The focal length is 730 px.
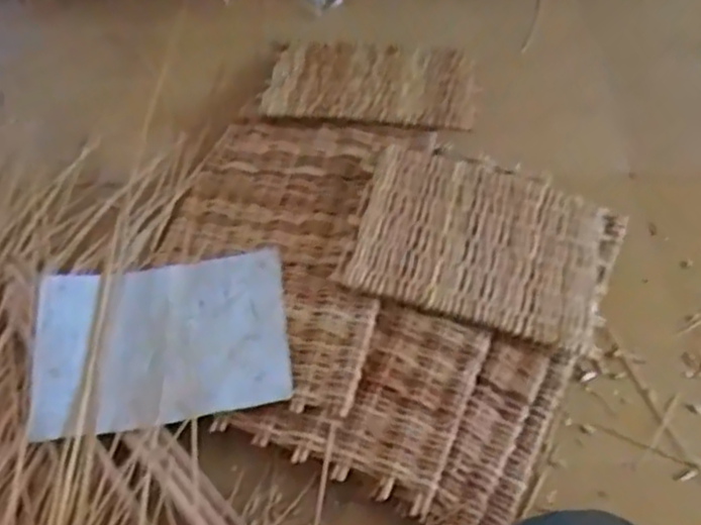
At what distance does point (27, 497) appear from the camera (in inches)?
32.92

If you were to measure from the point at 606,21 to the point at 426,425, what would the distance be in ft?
2.792

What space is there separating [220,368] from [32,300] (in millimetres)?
265

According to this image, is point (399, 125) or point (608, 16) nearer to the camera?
point (399, 125)

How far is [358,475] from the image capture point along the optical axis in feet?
2.769

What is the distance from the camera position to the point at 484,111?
1.090 m

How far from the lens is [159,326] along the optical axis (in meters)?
0.934

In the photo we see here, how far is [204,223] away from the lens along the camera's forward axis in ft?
3.335

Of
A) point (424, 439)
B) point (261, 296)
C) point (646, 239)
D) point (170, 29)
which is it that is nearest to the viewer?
point (424, 439)

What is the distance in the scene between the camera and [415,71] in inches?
46.19

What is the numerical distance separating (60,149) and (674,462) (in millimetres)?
964

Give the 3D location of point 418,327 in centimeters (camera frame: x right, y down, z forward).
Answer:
(8.6, 8.2, 91.2)

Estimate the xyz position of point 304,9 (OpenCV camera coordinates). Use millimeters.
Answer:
(-85, -466, 1337)

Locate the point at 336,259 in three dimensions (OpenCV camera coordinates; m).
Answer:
(-0.018, -0.003, 0.954)

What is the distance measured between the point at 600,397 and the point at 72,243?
752 millimetres

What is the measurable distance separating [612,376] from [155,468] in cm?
57.4

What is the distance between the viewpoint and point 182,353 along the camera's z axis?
90.6cm

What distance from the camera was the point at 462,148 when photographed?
1087 millimetres

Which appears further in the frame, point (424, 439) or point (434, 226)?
point (434, 226)

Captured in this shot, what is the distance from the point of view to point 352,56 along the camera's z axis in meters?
1.240

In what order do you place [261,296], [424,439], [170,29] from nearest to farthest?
[424,439] → [261,296] → [170,29]

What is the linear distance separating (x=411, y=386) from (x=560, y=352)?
199 mm
